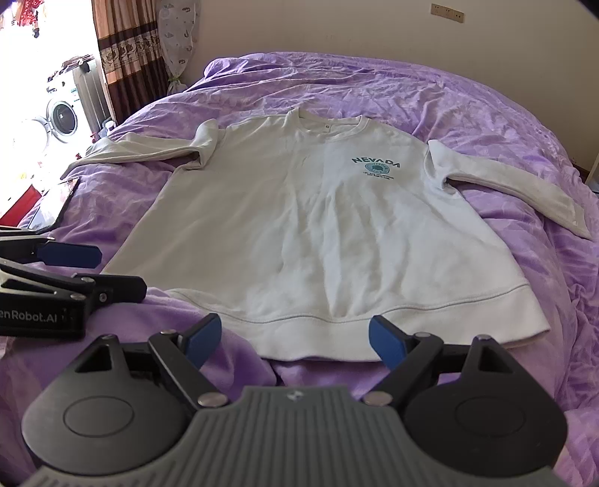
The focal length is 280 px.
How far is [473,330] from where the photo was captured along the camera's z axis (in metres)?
0.186

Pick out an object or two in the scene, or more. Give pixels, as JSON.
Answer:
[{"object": "washing machine", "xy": [62, 120]}]

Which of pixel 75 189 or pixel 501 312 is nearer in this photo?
pixel 501 312

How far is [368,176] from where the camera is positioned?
465 millimetres

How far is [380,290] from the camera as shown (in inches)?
10.27

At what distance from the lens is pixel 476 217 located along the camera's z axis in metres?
0.314

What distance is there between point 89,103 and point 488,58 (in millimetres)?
2991

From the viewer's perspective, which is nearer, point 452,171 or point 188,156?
point 452,171

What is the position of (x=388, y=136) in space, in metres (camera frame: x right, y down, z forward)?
(0.213, -0.263, 0.580)

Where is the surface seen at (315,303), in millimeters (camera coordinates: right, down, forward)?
(19, 49, 262)

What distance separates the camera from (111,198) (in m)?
0.370

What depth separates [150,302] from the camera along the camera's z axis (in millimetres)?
137

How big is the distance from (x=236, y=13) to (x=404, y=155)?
75.12 inches

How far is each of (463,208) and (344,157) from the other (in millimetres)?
256

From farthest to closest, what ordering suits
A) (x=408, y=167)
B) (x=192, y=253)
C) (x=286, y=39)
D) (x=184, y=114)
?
(x=286, y=39) > (x=184, y=114) > (x=408, y=167) > (x=192, y=253)

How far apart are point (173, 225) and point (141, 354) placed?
32.1 cm

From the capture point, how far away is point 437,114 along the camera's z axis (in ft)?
2.145

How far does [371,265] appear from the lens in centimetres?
30.1
